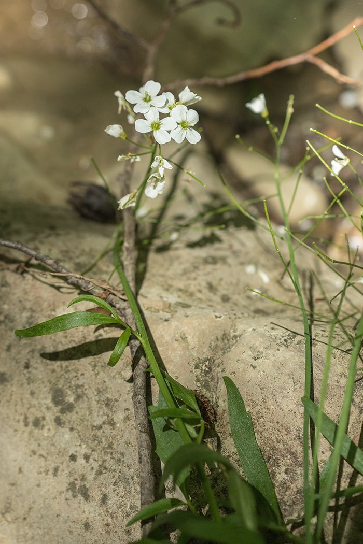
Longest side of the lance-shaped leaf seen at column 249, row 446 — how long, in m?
about 0.052 metres
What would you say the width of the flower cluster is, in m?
about 0.032 metres
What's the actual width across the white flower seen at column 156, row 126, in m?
about 0.013 metres
